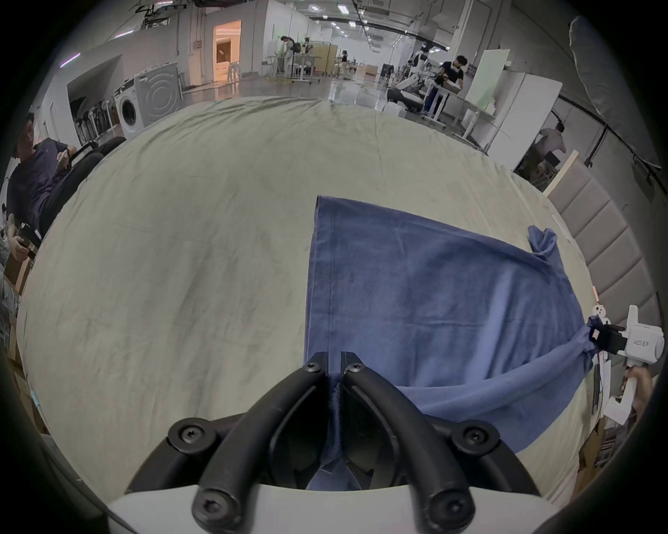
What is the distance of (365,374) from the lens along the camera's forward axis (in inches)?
3.18

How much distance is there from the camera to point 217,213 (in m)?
0.209

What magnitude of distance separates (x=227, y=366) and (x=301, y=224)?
160 mm

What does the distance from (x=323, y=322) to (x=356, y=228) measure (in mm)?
109

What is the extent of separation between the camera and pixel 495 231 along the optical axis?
0.289m

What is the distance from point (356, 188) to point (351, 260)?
0.436 feet

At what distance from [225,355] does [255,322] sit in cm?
3.8

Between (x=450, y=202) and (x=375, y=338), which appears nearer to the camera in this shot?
(x=375, y=338)

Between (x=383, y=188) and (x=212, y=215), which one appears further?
(x=383, y=188)

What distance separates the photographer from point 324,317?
0.159m

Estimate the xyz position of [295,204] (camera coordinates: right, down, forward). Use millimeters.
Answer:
(-48, -77, 232)

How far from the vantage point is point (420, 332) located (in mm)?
159

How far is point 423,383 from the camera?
0.442 ft

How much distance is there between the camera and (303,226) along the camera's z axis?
0.703 feet

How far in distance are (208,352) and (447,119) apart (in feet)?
17.916

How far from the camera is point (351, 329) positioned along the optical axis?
0.505 feet

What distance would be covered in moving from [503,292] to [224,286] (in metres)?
0.315

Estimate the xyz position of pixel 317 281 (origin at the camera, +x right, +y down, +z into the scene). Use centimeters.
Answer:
(-1.5, 1.3, 17.8)

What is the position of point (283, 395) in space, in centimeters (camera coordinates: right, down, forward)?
(-2.0, 5.1, 6.6)

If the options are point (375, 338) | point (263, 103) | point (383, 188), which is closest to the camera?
point (375, 338)

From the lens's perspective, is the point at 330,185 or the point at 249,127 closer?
the point at 330,185

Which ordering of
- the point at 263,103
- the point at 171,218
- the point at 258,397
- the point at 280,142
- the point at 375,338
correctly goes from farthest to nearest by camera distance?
1. the point at 263,103
2. the point at 280,142
3. the point at 171,218
4. the point at 375,338
5. the point at 258,397

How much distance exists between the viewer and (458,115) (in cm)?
322.8
